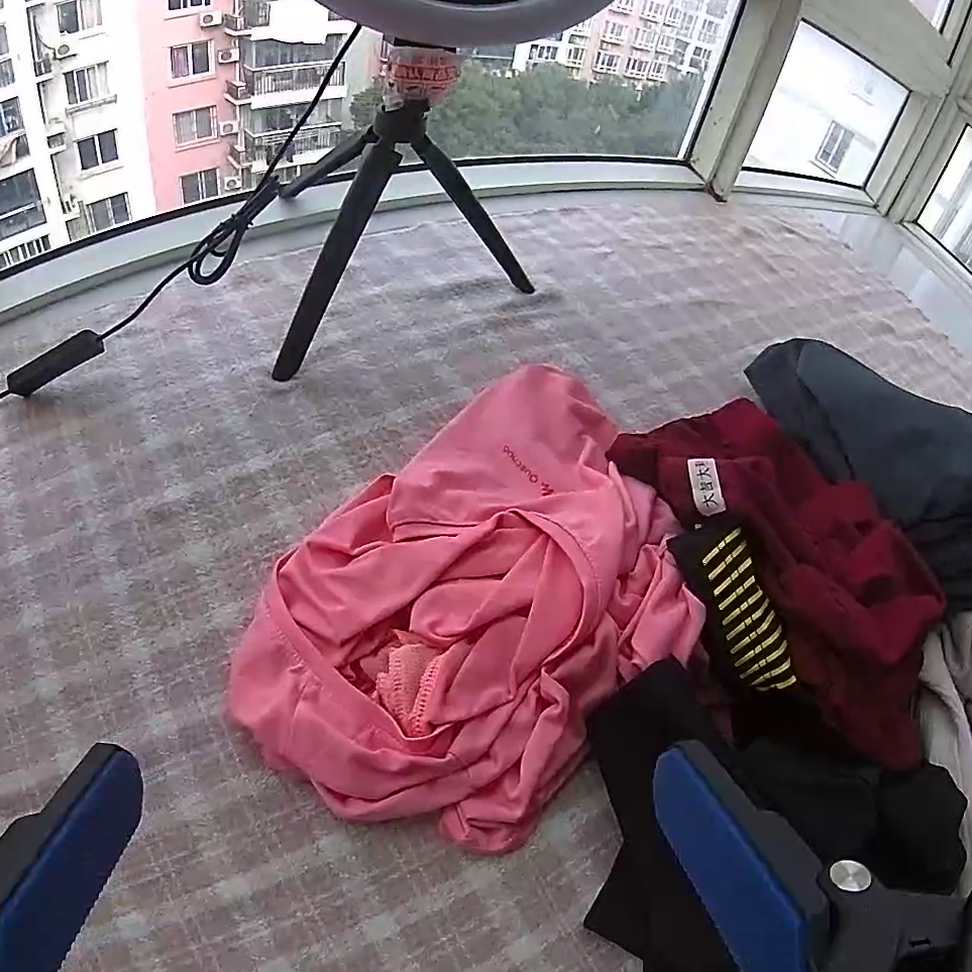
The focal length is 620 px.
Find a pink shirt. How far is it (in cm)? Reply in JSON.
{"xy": [421, 661], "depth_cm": 26.0}
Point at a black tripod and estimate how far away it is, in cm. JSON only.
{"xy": [399, 128], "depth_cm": 30.9}
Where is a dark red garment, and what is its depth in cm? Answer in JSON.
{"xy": [853, 592], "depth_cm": 22.8}
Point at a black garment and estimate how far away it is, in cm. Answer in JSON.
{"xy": [921, 469], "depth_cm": 27.0}
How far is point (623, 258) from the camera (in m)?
0.506
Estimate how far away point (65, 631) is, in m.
0.277
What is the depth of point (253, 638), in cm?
27.2
